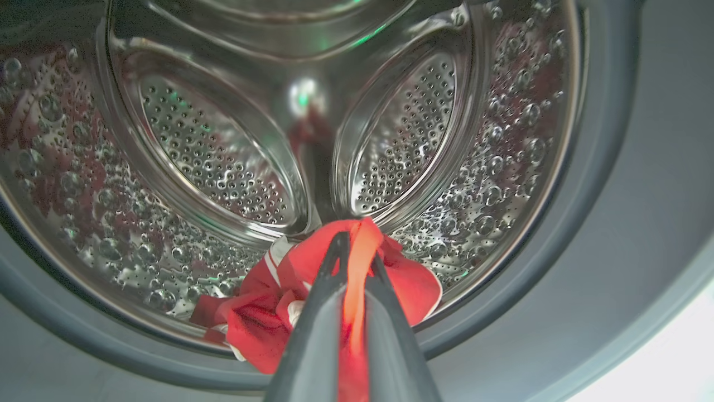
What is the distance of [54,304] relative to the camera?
14.3cm

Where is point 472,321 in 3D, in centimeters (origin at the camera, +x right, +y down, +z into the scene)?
(6.7, 7.3, 15.5)

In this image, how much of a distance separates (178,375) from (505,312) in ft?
0.622

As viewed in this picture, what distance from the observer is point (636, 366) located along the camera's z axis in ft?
0.456

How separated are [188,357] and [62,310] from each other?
0.073 metres

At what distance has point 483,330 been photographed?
5.88 inches

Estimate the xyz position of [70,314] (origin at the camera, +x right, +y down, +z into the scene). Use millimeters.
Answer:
(-159, 67, 144)

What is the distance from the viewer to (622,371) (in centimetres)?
13.9

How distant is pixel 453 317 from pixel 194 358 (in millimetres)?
161

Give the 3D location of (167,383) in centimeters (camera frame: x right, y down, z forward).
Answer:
(-10.7, 10.8, 15.1)

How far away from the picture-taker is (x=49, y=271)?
153 millimetres

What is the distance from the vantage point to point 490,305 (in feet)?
0.498

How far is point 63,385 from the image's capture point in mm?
118

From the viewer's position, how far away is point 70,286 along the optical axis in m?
0.157

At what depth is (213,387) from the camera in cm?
15.9

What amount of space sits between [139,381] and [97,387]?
0.019m
